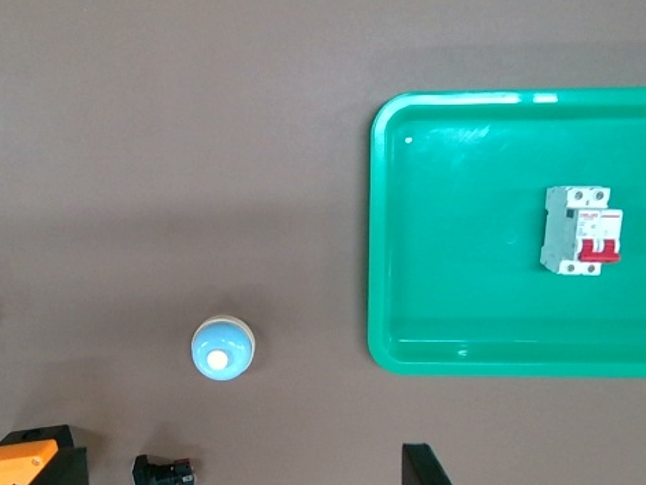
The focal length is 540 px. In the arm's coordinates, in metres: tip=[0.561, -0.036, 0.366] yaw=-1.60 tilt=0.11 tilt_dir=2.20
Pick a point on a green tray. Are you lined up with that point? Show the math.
Green tray: at (389, 342)
Spot straight below the gripper: (297, 252)
Gap right in the picture ≈ 0.088 m
Gap up in the picture ≈ -0.083 m
Picture right, in the arm's axes = (cos(yaw), sin(yaw)) = (cos(-1.60), sin(-1.60)) = (-0.029, -1.000)
Picture up, in the arm's axes = (-sin(yaw), cos(yaw)) = (1.000, -0.029)
Move = gap right × picture right + gap up × picture up = 0.088 × (-0.029, -1.000) + (-0.083) × (1.000, -0.029) = (-0.086, -0.086) m
New position = tip + move = (0.561, -0.036) + (-0.086, -0.086) = (0.475, -0.122) m
Length of the move = √((-0.086)² + (-0.086)²) = 0.122 m
Lined up (within 0.02 m)? 0.122 ≥ 0.02, so no
